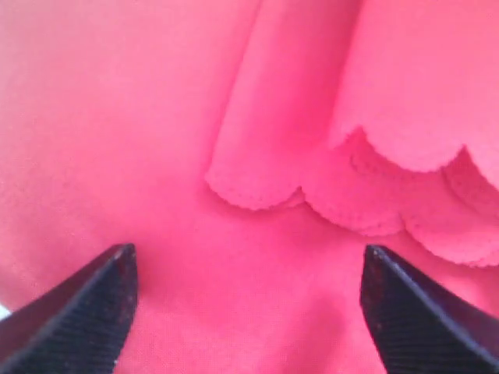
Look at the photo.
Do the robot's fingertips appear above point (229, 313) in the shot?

yes

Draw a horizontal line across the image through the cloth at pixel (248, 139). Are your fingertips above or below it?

below

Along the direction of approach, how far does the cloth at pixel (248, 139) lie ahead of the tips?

approx. 2.1 cm

